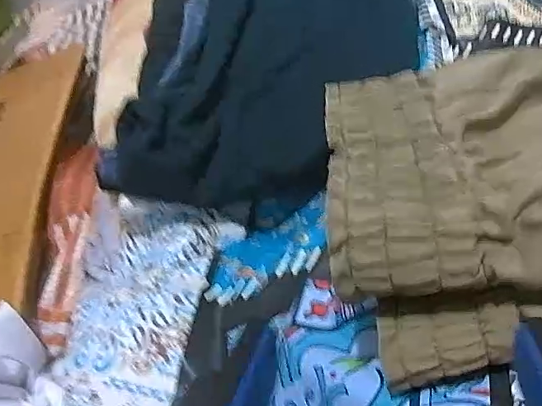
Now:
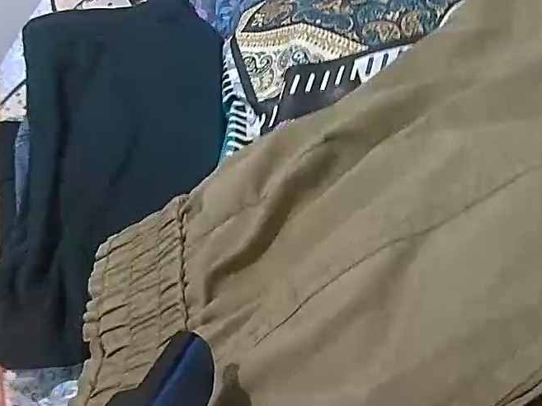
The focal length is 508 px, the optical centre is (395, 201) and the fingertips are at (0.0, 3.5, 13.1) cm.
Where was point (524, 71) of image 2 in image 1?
out of view
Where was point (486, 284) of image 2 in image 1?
out of view
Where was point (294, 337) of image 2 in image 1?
out of view
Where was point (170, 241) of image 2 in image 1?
[411, 96]
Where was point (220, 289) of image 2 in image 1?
[471, 136]
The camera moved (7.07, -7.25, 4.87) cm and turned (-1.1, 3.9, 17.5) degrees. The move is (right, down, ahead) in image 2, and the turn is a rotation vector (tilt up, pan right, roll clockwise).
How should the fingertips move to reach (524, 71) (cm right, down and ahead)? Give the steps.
Match in image 1: out of view, so can't triangulate
Depth by eye ≈ 21.4 cm
Right of the camera ≈ 5.7 cm
Down from the camera ≈ -5.7 cm
Offset = (right, down, depth) - fingertips = (5.7, -5.7, 21.4) - (0.0, 3.5, 13.1) = (5.7, -9.2, 8.3) cm
Would the fingertips close on that exact spot? no
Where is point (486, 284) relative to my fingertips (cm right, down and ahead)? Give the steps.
Match in image 1: out of view, so can't triangulate
Depth by eye ≈ 11.9 cm
Right of the camera = (x - centre x) · depth / focal length = (486 - 395) · 11.9 / 508 = 2.1 cm
Down from the camera = (y - centre y) · depth / focal length = (284 - 201) · 11.9 / 508 = 1.9 cm
Offset = (right, down, depth) - fingertips = (2.1, 1.9, 11.9) - (0.0, 3.5, 13.1) = (2.1, -1.6, -1.2) cm
Would the fingertips close on that exact spot? maybe
